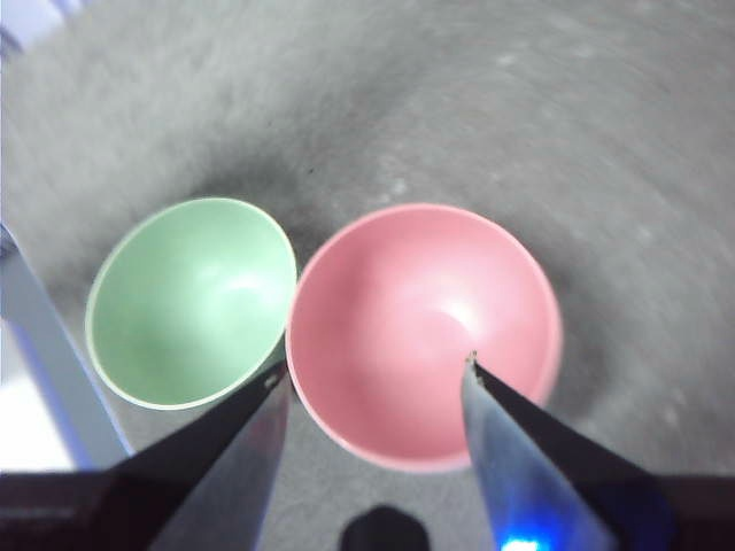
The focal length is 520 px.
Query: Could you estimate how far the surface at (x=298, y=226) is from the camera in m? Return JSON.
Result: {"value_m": 0.431}
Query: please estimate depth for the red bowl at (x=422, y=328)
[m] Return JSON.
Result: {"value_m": 0.364}
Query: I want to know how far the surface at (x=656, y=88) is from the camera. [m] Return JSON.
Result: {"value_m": 0.408}
